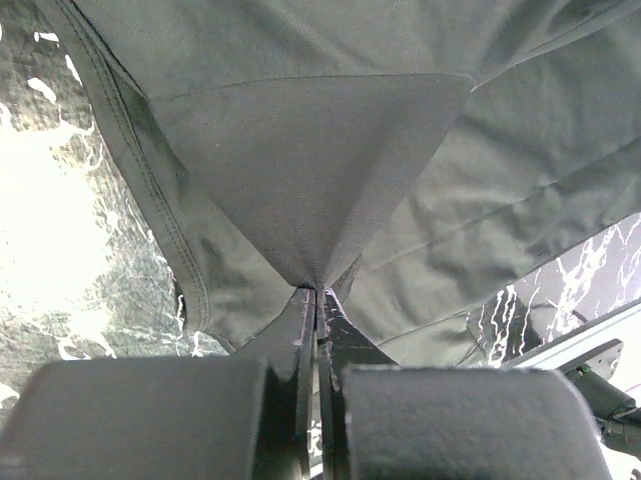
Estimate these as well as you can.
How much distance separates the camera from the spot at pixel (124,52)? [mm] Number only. 186
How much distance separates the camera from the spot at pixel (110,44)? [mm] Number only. 182
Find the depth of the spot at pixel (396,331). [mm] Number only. 339
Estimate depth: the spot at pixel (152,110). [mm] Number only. 200
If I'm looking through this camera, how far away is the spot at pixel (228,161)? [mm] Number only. 204
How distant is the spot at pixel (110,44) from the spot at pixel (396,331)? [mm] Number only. 284
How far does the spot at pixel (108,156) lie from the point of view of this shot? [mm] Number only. 200
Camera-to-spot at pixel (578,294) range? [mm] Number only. 448
